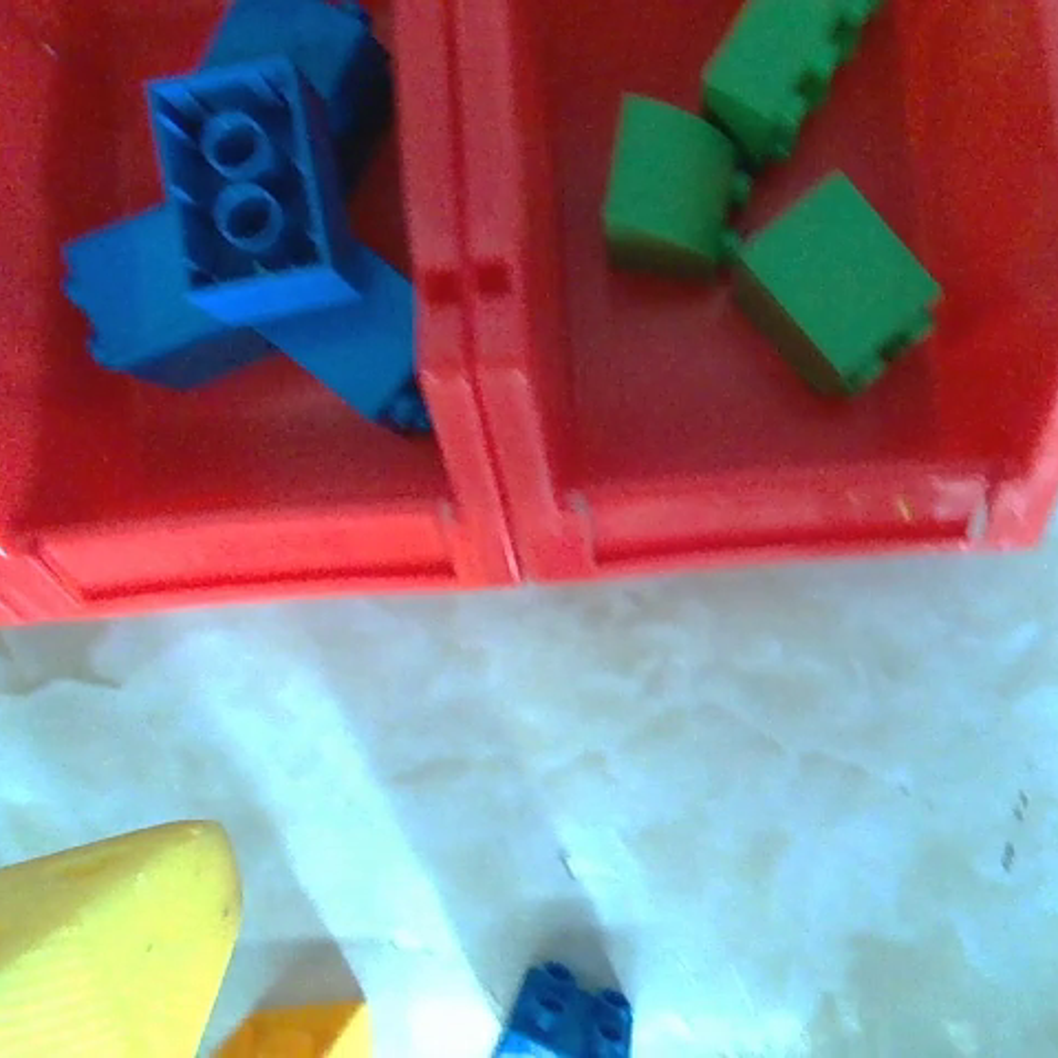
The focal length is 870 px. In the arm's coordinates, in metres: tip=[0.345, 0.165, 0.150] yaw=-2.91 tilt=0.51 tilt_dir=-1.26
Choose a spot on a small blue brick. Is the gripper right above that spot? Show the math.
Small blue brick: pixel (567, 1019)
Going straight down, the gripper lands at: (683, 699)
Error right in the picture ≈ -0.028 m
Error up in the picture ≈ -0.077 m
Picture right, in the arm's axes = (cos(yaw), sin(yaw)) = (cos(-2.91), sin(-2.91)) = (-0.973, -0.230)
Picture up, in the arm's axes = (-sin(yaw), cos(yaw)) = (0.230, -0.973)
Move = error right × picture right + error up × picture up = -0.028 × (-0.973, -0.230) + (-0.077) × (0.230, -0.973) = (0.010, 0.081) m
Goal = tip + move = (0.345, 0.165) + (0.010, 0.081) = (0.355, 0.246) m
Distance to move = √(0.010² + 0.081²) = 0.082 m
Lined up (within 0.02 m)? 0.082 ≥ 0.02, so no
